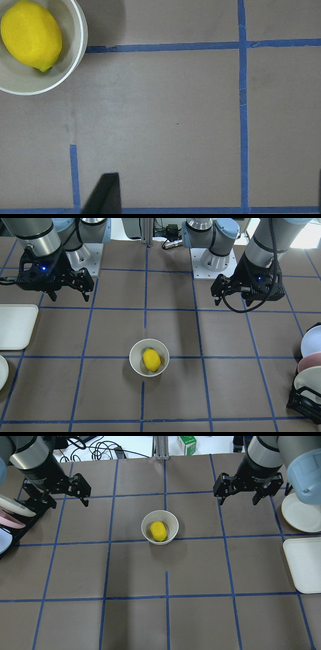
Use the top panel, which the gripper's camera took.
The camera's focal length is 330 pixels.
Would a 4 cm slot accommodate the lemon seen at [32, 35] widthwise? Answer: no
